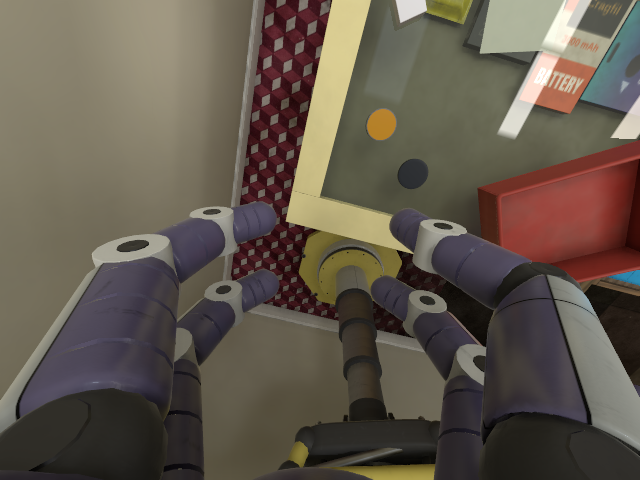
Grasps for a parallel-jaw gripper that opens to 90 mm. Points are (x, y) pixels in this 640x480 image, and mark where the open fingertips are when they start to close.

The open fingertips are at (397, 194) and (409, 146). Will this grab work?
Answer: Yes

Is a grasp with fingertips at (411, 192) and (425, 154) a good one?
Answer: Yes

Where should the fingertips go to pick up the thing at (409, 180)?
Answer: [[396, 188], [420, 153]]

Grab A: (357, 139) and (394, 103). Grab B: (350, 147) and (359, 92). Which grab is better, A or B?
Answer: A

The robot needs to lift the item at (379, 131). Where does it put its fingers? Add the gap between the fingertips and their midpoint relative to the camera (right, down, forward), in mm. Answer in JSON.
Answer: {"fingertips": [[376, 146], [378, 102]], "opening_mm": 65, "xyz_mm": [94, -188, 408]}

